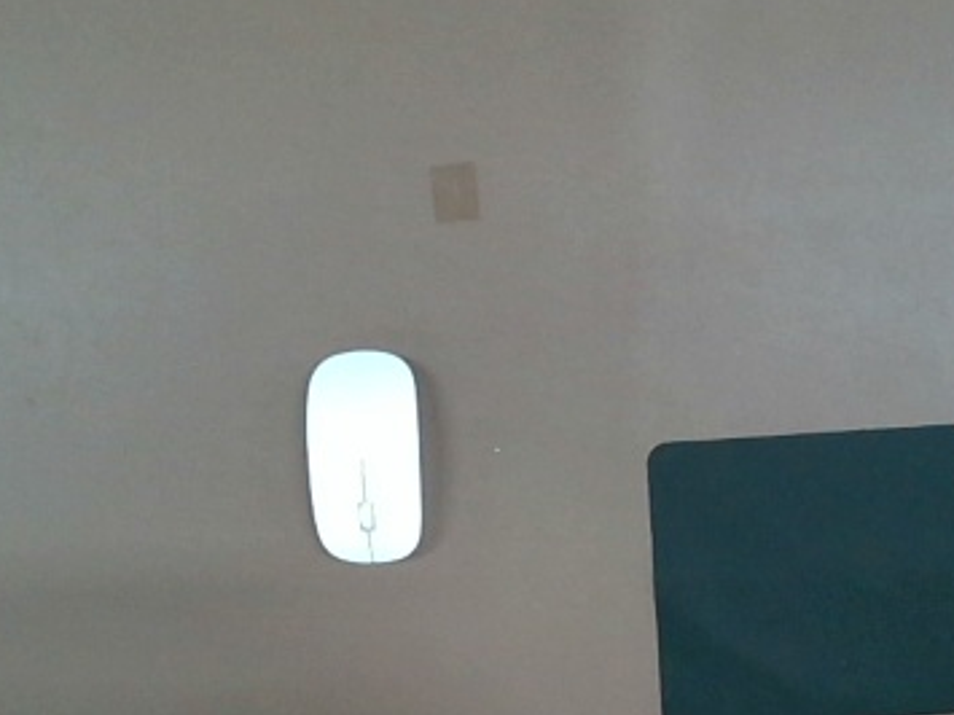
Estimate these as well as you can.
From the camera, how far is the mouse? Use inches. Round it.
The image puts the mouse at a depth of 22 in.

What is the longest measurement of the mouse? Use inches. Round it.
End to end, the mouse spans about 4 in.

